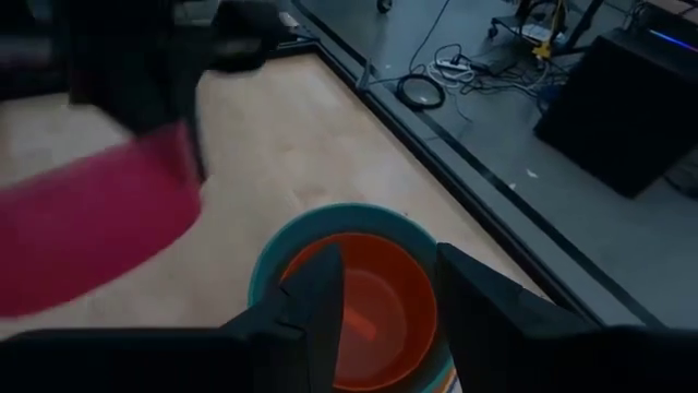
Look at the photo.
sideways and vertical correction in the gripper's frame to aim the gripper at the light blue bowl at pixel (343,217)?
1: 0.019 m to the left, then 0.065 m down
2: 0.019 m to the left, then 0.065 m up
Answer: 1
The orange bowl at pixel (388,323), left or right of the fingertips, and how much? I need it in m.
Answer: 0.018 m to the right
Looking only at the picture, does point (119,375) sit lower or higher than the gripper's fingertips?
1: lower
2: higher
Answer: 1
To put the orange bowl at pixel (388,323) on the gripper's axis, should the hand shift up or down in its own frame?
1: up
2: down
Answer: 2
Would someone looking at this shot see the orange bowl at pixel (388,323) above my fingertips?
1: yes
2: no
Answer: 2
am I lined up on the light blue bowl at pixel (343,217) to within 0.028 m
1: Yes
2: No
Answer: 2
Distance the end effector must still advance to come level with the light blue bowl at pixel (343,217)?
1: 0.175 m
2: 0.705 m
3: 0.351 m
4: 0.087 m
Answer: 1
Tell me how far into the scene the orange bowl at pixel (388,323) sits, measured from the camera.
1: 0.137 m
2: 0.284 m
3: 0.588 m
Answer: 2
